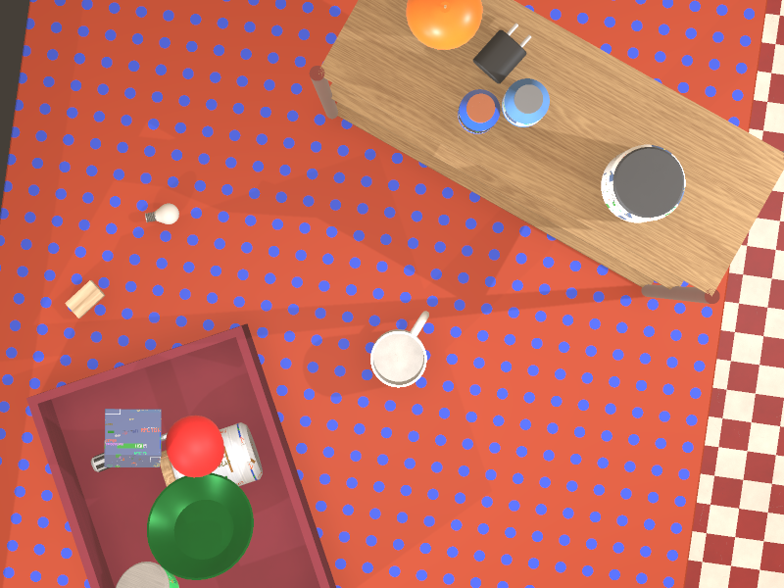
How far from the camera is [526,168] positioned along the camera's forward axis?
97.48 inches

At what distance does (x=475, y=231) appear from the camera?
310.5 cm

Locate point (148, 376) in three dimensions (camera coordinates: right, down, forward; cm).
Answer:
(-33.4, 11.4, 310.4)

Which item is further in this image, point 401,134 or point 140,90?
point 140,90

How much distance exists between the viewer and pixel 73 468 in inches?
121.74

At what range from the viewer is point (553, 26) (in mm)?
2474

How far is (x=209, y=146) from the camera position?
3.104m

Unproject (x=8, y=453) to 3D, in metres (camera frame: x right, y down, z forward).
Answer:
(-0.527, 0.219, 3.108)

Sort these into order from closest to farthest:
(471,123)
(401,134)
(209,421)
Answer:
(471,123) → (401,134) → (209,421)

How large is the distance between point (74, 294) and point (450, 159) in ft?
2.009

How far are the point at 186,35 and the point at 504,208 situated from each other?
49.5 cm

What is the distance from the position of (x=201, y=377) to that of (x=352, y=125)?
403 mm

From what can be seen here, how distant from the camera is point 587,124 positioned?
2475 millimetres

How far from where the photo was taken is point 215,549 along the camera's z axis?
300.3 centimetres

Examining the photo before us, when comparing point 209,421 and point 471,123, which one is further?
point 209,421

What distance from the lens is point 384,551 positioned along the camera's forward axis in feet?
10.203

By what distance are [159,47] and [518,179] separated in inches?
31.67
